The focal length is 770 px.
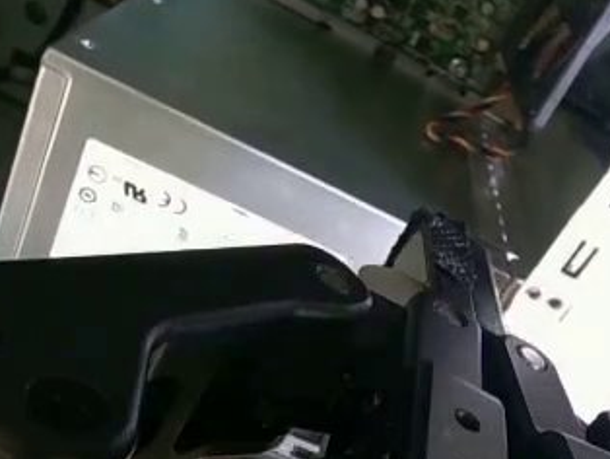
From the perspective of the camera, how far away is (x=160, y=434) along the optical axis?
0.305 feet

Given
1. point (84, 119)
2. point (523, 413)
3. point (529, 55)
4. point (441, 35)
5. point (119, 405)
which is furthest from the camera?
point (441, 35)

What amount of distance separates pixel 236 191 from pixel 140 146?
28mm

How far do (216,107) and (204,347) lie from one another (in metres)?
0.14

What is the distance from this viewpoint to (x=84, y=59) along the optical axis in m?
0.21

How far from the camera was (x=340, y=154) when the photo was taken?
0.780 feet

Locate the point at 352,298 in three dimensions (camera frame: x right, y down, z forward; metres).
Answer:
(0.007, 0.010, 0.113)

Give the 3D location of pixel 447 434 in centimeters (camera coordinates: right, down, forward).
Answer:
(1.6, 2.3, 8.4)

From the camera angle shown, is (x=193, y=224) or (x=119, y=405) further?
(x=193, y=224)

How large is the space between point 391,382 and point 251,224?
5.00 inches

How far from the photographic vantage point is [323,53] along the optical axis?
318mm

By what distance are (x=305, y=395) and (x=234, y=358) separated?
15mm

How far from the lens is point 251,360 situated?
10.1 centimetres

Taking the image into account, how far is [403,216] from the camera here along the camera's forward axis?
0.724ft

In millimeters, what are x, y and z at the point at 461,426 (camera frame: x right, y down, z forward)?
(18, 23, 87)

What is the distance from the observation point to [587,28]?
194 mm

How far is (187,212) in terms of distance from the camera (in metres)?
0.23

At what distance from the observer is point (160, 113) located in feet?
0.70

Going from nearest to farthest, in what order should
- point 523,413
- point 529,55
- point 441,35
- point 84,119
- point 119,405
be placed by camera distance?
point 119,405
point 523,413
point 84,119
point 529,55
point 441,35

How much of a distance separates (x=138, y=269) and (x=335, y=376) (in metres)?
0.03

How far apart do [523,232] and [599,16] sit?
0.07 metres

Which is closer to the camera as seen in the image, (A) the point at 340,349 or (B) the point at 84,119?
(A) the point at 340,349

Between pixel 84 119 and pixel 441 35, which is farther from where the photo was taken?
pixel 441 35
